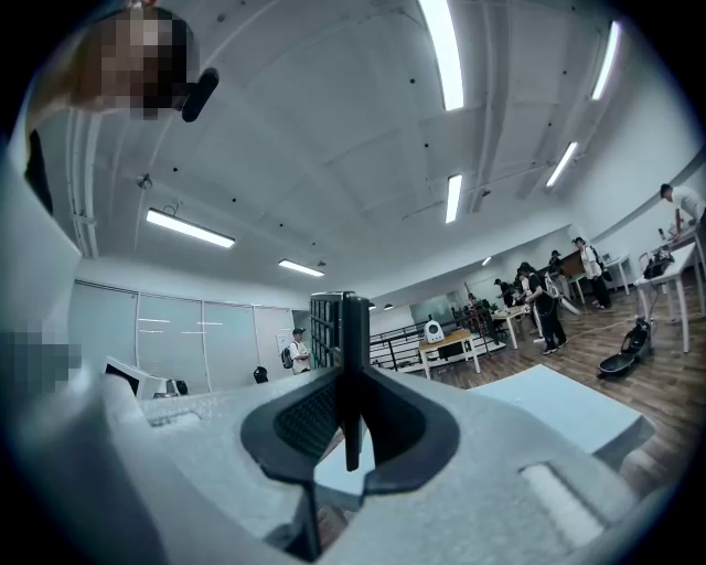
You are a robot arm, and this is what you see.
Point (371,289) and point (243,300): which one is nearer to the camera? point (243,300)
is the camera less than 1 meter away from point (297,187) no
Estimate how far from the lens point (282,277) is. Measure in m. about 4.15 meters
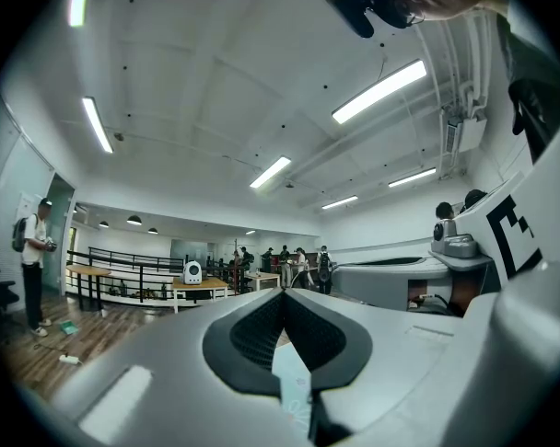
Point (373,220) and point (408,172): which one is nearer to the camera? point (408,172)
is the camera less than 2 meters away from point (262,218) no
Estimate how far from the lens point (345,200) is. Measure in m. about 3.78 meters
